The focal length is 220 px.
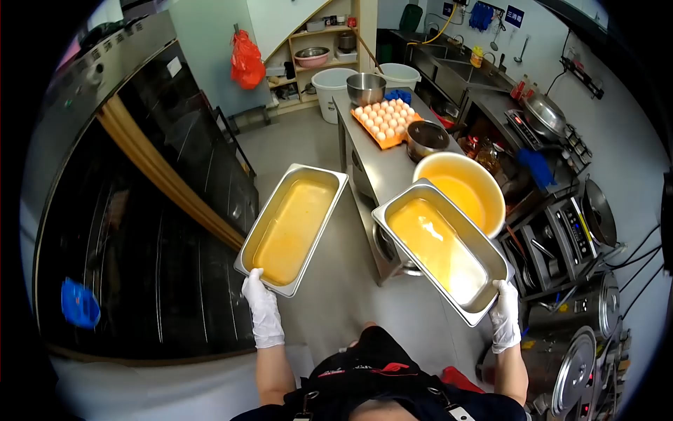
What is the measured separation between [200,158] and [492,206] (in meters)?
2.513

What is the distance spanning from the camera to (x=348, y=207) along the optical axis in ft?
4.989

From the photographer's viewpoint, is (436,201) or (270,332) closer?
(270,332)

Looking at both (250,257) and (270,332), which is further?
(250,257)

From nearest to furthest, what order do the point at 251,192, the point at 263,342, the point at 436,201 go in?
the point at 263,342 < the point at 436,201 < the point at 251,192

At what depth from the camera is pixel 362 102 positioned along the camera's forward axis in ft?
3.239

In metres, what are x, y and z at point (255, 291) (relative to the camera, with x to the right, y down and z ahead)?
(-0.191, 0.141, 0.388)

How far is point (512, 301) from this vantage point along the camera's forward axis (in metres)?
0.316

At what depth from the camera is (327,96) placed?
184.3 centimetres

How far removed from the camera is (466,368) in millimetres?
1093

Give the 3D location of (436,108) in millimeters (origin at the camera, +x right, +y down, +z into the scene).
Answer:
(931, -1221, 1961)

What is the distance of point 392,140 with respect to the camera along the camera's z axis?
867mm

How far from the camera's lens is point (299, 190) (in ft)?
1.841

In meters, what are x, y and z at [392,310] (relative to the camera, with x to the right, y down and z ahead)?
(0.255, 0.536, 1.213)

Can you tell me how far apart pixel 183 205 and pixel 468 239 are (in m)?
0.950

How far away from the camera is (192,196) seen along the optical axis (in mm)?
693

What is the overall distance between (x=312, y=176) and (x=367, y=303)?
0.977 m

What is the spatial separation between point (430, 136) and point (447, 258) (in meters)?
0.531

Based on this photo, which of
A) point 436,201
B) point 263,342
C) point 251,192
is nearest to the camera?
point 263,342

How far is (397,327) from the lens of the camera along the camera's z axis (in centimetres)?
117.9

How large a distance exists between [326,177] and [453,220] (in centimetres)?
34.0

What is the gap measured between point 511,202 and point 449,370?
132.9 cm
